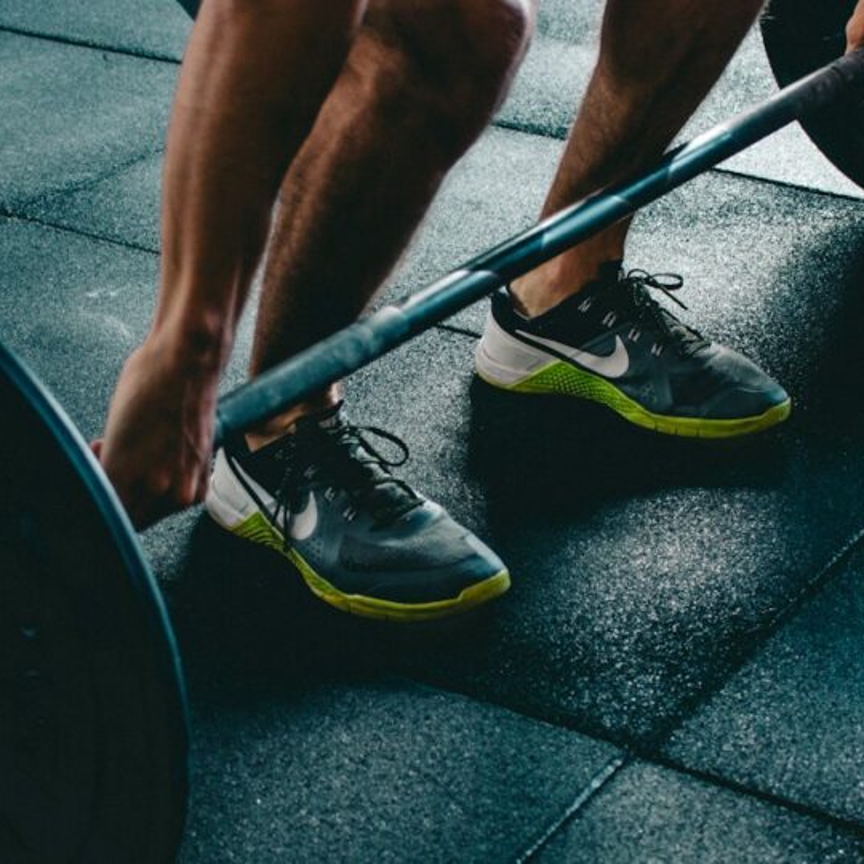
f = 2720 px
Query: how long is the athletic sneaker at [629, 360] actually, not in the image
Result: Approximately 0.27 m.
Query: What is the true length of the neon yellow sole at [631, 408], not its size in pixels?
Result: My estimate is 0.28 m.
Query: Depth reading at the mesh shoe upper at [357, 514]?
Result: 2.21 m from the camera.
